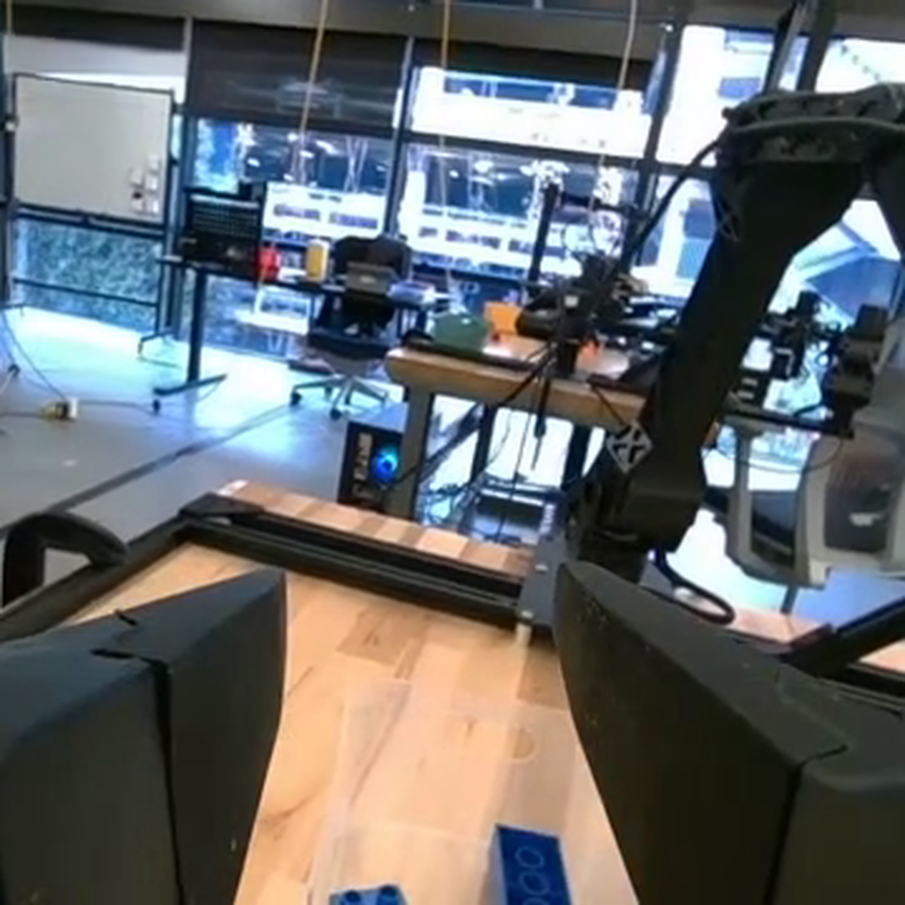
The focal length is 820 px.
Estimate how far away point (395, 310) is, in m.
3.663
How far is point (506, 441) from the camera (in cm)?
306.0
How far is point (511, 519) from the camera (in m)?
2.791
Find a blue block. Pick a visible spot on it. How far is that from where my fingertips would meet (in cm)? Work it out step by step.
Where the fingertips would meet: at (420, 602), depth: about 11.0 cm
Blue block: at (524, 866), depth: about 38.5 cm
Forward = object depth - fingertip depth = 38.5 - 11.0 = 27.5 cm
Right of the fingertips: about 7.5 cm
Down from the fingertips: about 17.4 cm
Total distance = sqrt(forward^2 + right^2 + down^2) = sqrt(27.5^2 + 7.5^2 + 17.4^2) = 33.4 cm
